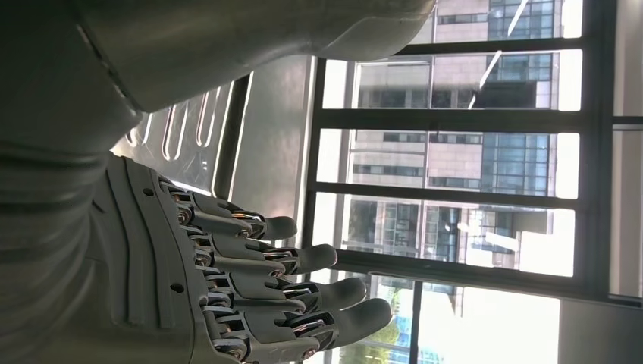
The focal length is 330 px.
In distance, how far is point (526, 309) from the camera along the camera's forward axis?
2.115 m

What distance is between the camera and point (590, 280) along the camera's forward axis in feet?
6.374

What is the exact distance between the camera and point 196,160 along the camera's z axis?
335 mm

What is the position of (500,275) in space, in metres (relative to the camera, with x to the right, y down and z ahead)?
(1.188, 0.592, 2.140)

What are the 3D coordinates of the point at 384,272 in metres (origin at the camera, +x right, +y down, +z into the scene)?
(0.464, 0.636, 2.397)

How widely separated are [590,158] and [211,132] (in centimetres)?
242.8

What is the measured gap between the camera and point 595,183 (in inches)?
77.77

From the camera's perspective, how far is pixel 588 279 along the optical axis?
1.949 meters

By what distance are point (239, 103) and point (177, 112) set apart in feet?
0.336

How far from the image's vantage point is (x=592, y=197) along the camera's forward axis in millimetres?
1978

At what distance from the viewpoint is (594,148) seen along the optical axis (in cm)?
199.0

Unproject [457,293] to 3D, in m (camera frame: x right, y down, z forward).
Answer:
(0.948, 0.742, 2.252)

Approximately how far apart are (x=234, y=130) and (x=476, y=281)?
88.47 inches

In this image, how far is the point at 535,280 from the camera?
6.770 ft

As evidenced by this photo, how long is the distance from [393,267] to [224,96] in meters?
2.210

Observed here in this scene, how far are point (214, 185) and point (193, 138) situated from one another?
2.27 inches

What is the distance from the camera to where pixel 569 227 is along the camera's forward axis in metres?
2.035
